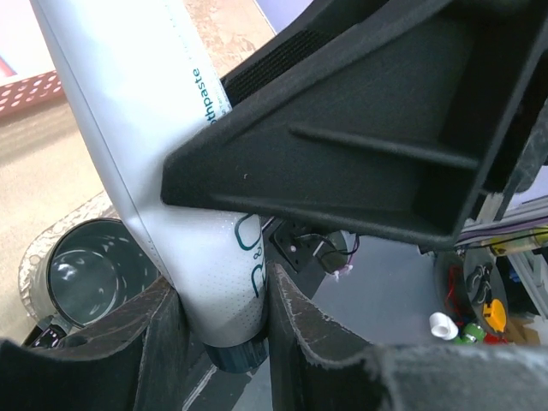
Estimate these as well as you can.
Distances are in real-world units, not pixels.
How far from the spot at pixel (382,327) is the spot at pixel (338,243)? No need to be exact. 17 cm.
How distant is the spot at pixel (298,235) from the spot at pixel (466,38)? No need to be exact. 48 cm.
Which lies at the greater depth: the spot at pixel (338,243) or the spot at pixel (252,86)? The spot at pixel (338,243).
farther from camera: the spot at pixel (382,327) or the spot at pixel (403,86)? The spot at pixel (382,327).
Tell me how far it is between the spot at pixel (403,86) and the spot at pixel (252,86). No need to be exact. 5 cm.
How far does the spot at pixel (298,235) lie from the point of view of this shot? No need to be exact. 57 cm.
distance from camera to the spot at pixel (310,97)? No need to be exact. 9 cm.
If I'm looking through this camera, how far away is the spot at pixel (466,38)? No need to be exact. 10 cm.
